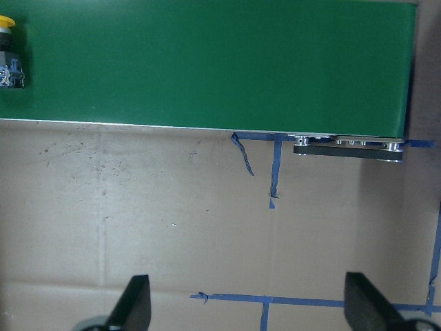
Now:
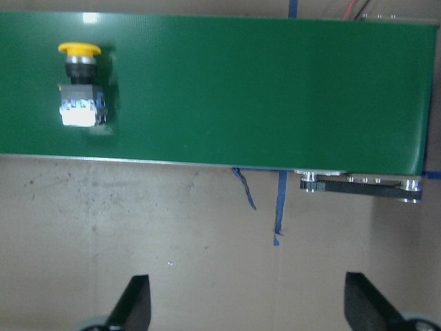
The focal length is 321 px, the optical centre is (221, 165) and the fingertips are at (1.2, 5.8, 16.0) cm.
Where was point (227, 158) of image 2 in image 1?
[228, 122]
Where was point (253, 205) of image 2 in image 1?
[250, 171]
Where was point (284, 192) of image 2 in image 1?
[279, 159]
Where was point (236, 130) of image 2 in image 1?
[236, 96]
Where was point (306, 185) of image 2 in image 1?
[299, 150]
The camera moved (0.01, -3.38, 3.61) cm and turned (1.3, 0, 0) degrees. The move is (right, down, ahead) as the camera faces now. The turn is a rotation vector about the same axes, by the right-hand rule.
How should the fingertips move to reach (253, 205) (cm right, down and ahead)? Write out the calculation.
In image 1: (250, 171)
Lens distortion: small
With the camera's turn undone = (250, 171) rotated by (-1.3, 0, 0) degrees = (250, 178)
Parallax in y = 178 - 205 = -27 px
Pixels from centre = 178 - 165 = 13 px
Depth = (focal length · move down - pixels from centre · move ahead) / parallax = (321 · (-3.38) - 13 · 3.61) / (-27) = (-1084.98 - 46.93) / (-27) = -1131.91 / (-27) = 41.9 cm
Right of the camera = (x - centre x) · depth / focal length = (253 - 221) · 41.9 / 321 = 4.2 cm
Down from the camera = (y - centre y) · depth / focal length = (205 - 165) · 41.9 / 321 = 5.2 cm
Offset = (right, down, depth) - fingertips = (4.2, 5.2, 41.9) - (1.2, 5.8, 16.0) = (3.0, -0.6, 25.9) cm
Between the fingers? no
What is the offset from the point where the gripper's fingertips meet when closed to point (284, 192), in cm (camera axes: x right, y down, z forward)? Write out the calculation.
In image 1: (279, 159)
Lens distortion: small
With the camera's turn undone = (279, 159) rotated by (-1.3, 0, 0) degrees = (279, 166)
Parallax in y = 166 - 192 = -26 px
Pixels from centre = 166 - 165 = 1 px
Depth = (focal length · move down - pixels from centre · move ahead) / parallax = (321 · (-3.38) - 1 · 3.61) / (-26) = (-1084.98 - 3.61) / (-26) = -1088.59 / (-26) = 41.9 cm
Right of the camera = (x - centre x) · depth / focal length = (284 - 221) · 41.9 / 321 = 8.2 cm
Down from the camera = (y - centre y) · depth / focal length = (192 - 165) · 41.9 / 321 = 3.5 cm
Offset = (right, down, depth) - fingertips = (8.2, 3.5, 41.9) - (1.2, 5.8, 16.0) = (7.0, -2.3, 25.9) cm
Between the fingers? no
